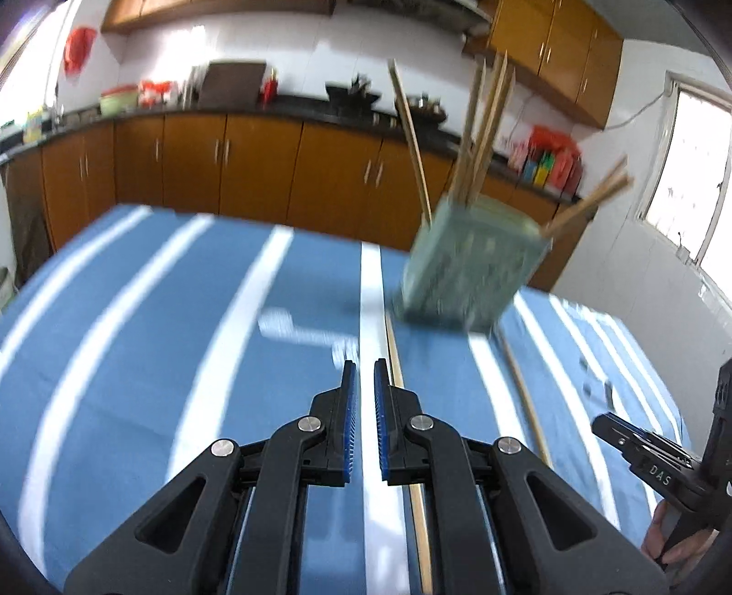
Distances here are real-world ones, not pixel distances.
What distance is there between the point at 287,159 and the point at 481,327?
1233mm

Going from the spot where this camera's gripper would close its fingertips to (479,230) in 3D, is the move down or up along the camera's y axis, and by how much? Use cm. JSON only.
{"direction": "up", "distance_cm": 9.5}

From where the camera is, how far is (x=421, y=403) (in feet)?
0.755

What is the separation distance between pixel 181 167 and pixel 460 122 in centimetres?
176.6

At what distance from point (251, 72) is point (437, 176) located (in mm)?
1346

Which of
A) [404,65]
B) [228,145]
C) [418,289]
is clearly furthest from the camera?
[404,65]

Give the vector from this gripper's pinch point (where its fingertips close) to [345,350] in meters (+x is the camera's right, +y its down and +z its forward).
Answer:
(-0.018, 0.014, 0.127)

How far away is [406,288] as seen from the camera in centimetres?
30.3

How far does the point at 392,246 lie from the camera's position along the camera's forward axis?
1565 mm

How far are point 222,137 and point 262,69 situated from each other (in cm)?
67.9

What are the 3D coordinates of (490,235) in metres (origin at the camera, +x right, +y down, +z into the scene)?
(0.116, -0.057, 0.241)

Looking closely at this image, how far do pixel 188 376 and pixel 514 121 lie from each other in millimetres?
2327

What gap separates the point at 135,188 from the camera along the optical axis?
3.716ft

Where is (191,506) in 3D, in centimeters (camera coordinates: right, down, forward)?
(-4.1, 5.0, 4.3)

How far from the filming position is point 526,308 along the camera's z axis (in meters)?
0.425

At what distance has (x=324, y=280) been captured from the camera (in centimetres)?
33.3

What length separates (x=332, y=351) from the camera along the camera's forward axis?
0.829ft

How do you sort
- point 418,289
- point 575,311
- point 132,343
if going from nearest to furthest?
point 132,343, point 418,289, point 575,311

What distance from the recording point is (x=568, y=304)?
0.511 m

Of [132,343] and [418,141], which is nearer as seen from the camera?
[132,343]

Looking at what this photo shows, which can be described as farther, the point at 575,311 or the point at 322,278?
the point at 575,311

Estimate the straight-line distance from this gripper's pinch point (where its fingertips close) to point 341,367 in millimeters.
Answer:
114

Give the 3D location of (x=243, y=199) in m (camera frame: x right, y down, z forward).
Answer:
(-0.624, -0.505, 1.301)

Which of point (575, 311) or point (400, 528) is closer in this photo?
point (400, 528)

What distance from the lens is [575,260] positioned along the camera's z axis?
1652mm

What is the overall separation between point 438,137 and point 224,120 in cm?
135.3

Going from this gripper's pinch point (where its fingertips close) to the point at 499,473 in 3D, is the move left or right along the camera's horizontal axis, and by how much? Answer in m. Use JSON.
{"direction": "right", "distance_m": 0.033}
